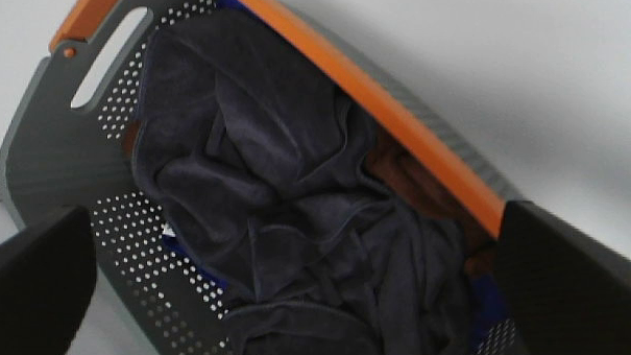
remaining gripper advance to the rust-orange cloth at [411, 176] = 20.9 centimetres
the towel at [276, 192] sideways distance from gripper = Left by 1.2 centimetres
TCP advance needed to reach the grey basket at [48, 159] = 29.4 centimetres
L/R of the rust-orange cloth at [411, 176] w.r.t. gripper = Right
